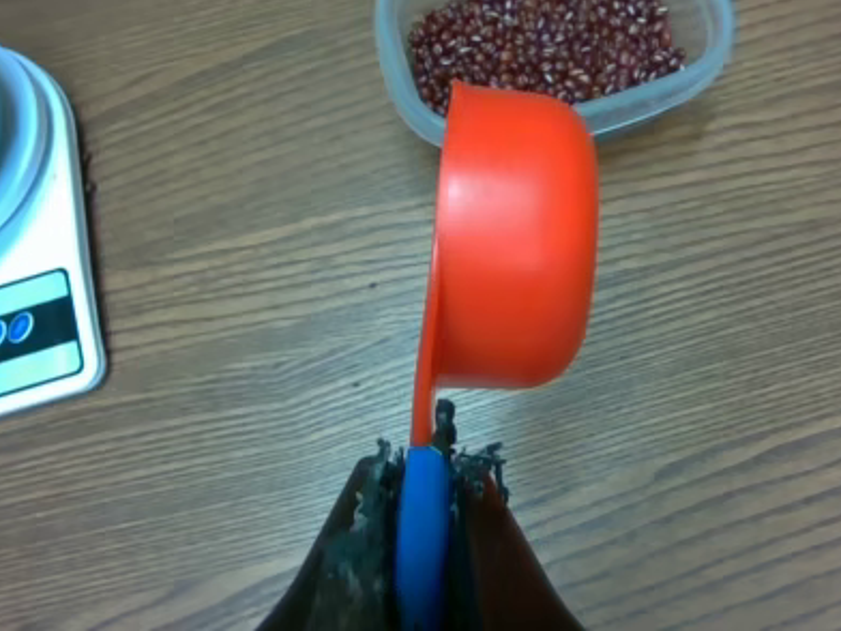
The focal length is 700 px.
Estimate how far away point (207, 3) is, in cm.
43.0
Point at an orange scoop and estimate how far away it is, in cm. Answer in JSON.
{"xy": [513, 262], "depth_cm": 11.2}
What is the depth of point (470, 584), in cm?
6.1
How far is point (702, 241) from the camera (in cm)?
35.7
